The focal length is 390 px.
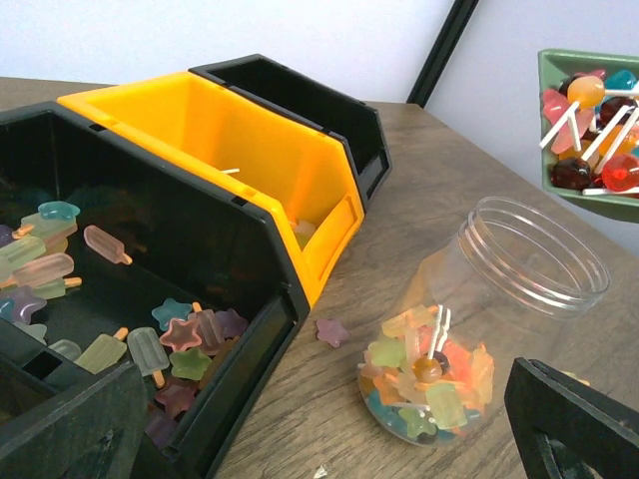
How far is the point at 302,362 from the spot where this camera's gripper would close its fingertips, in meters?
0.144

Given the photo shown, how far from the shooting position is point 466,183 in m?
0.540

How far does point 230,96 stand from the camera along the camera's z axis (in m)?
0.301

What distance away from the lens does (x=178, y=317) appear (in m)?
0.220

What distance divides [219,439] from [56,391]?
2.72 inches

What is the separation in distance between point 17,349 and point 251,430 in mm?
116

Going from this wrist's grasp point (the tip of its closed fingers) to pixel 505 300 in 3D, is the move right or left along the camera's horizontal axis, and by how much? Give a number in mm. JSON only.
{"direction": "right", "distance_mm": 71}

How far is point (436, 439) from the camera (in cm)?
20.7

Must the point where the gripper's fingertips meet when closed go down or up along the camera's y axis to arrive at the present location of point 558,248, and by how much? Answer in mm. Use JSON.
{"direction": "up", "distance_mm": 32}

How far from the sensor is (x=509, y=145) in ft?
2.257

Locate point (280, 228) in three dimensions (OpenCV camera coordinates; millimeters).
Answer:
(-23, -8, 204)

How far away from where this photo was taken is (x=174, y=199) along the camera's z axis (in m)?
0.208

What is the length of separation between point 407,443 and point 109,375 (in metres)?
0.183

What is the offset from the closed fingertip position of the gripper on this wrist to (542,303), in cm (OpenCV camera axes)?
(8.2, -1.2, 5.1)

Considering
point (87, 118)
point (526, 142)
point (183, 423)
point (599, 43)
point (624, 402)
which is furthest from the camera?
point (526, 142)

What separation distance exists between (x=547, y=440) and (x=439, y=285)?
0.096 m

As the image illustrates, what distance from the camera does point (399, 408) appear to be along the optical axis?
7.87 inches

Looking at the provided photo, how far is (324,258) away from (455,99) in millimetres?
628

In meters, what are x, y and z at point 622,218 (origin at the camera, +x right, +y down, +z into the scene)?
(0.139, -0.012, 0.180)

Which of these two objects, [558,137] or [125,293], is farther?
[125,293]

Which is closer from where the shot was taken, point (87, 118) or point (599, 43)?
point (87, 118)

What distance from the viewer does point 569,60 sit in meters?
0.195

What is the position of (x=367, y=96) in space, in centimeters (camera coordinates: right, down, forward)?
(8.3, -27.5, 73.1)

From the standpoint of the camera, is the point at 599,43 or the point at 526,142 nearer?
the point at 599,43

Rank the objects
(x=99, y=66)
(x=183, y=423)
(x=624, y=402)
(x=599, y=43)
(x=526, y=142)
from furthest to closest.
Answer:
(x=526, y=142) > (x=599, y=43) > (x=99, y=66) > (x=624, y=402) > (x=183, y=423)

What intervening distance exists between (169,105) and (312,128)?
0.360ft

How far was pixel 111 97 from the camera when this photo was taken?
24.0 centimetres
